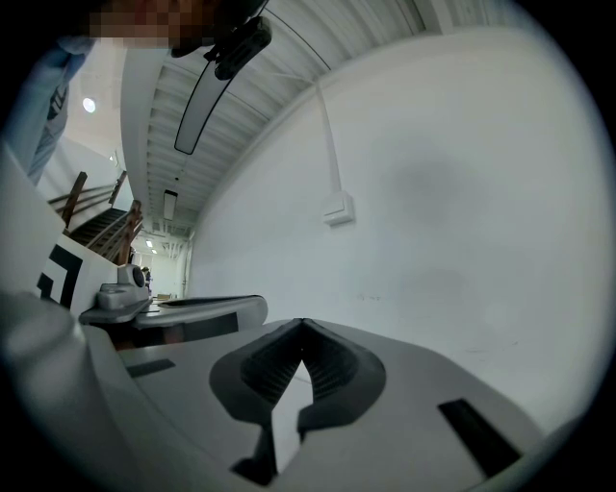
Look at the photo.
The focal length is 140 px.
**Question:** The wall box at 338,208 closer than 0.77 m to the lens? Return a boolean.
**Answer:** True

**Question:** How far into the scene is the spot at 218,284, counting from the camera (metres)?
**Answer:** Approx. 1.114 m

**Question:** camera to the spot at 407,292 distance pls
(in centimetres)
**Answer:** Approx. 31.0 cm

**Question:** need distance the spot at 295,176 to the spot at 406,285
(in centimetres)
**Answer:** Approx. 63.2 cm

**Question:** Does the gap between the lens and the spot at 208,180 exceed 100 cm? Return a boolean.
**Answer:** True

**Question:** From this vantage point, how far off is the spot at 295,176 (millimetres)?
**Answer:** Approx. 659 mm

